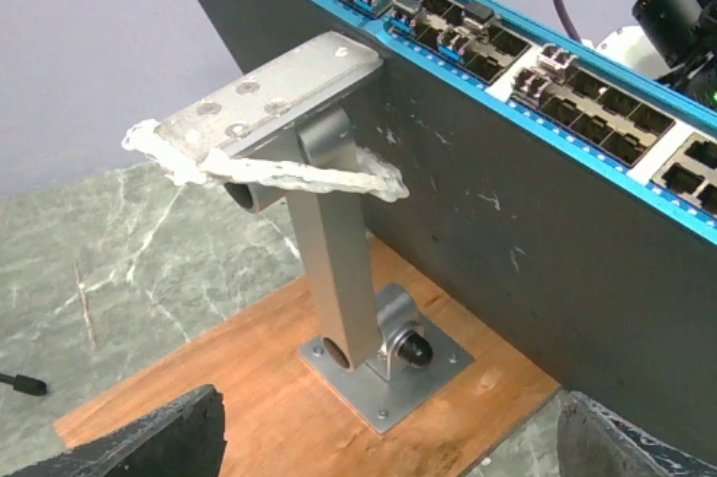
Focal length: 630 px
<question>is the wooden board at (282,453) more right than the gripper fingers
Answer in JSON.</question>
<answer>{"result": false}</answer>
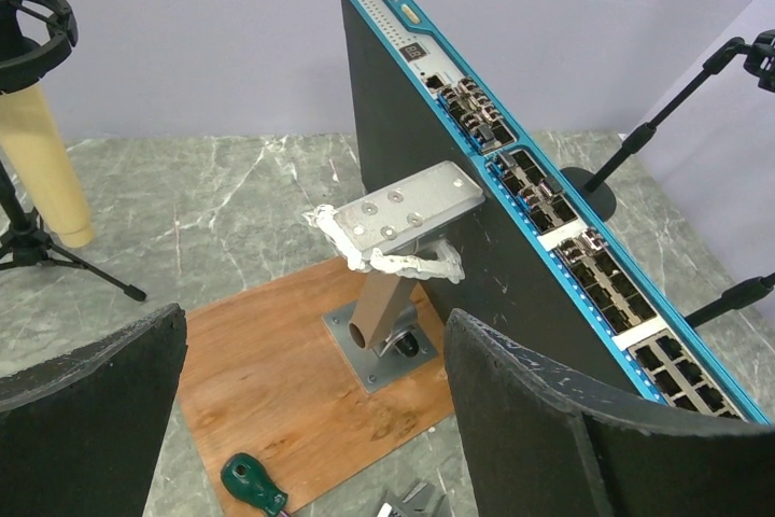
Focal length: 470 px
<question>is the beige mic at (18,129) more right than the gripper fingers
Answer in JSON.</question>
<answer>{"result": false}</answer>
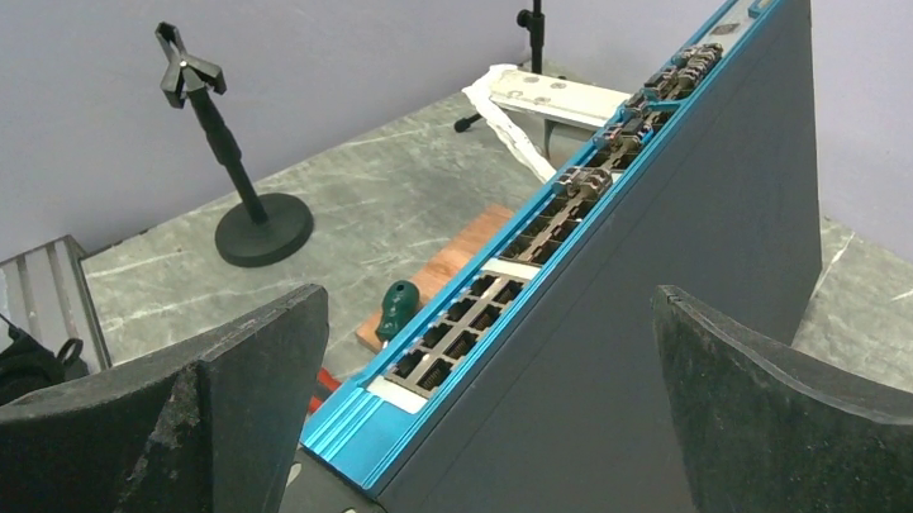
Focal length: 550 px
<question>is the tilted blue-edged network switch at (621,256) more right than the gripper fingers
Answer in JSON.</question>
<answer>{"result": true}</answer>
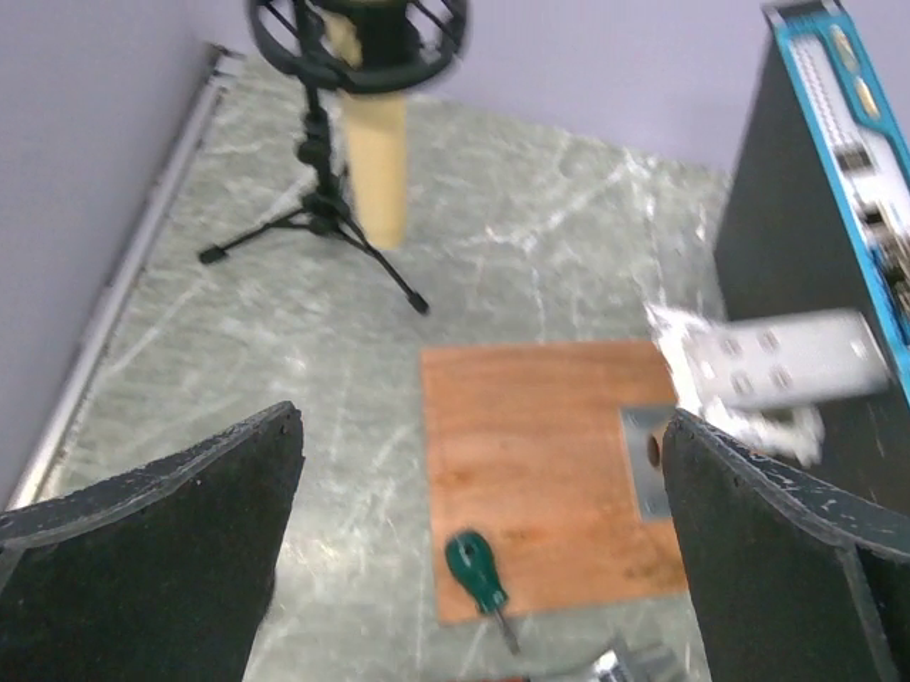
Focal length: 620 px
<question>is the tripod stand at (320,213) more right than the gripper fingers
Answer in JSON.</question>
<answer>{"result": false}</answer>
